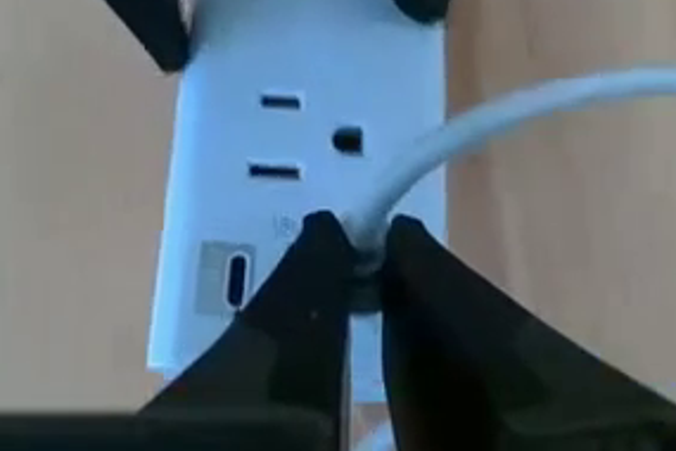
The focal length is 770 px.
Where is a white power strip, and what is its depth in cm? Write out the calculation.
Position in the image: (314, 74)
Endpoints: (196, 52), (445, 82)
Size in the image = sqrt((445 - 196)^2 + (82 - 52)^2) = 251 px
Actual size ≈ 4.3 cm
Distance from the camera = focal length * actual size / size in the image = 770 * 4.3 / 251 = 13.2 cm
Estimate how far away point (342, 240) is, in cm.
9.6
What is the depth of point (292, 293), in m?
0.080
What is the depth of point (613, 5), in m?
0.174
